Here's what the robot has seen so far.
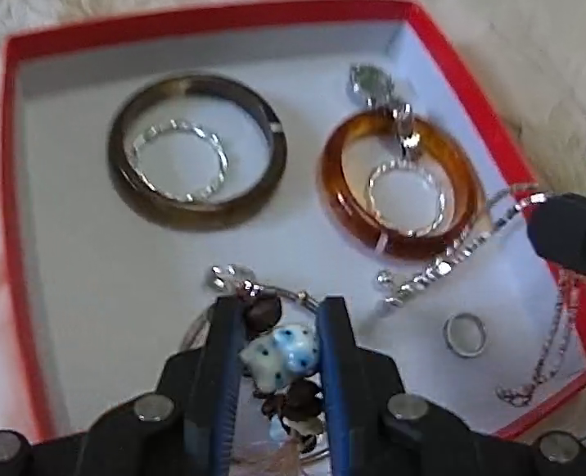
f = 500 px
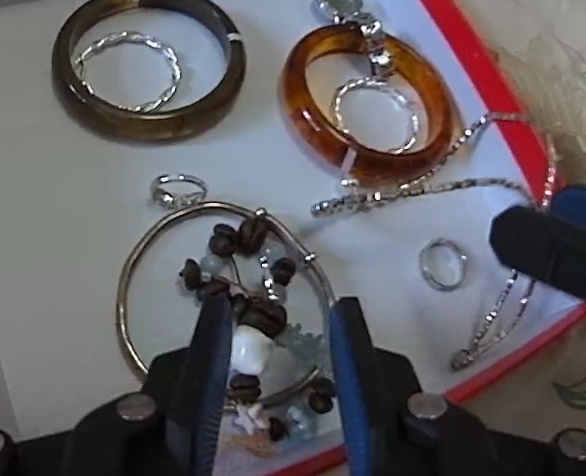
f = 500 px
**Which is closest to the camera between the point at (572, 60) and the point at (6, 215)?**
point at (6, 215)

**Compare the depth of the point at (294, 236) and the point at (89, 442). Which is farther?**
point at (294, 236)

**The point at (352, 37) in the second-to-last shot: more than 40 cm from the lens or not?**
No.

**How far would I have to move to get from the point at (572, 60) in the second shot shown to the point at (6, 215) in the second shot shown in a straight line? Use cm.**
29.5

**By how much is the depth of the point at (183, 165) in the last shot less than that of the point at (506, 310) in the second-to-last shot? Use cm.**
3.9

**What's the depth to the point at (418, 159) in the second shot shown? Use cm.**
19.1

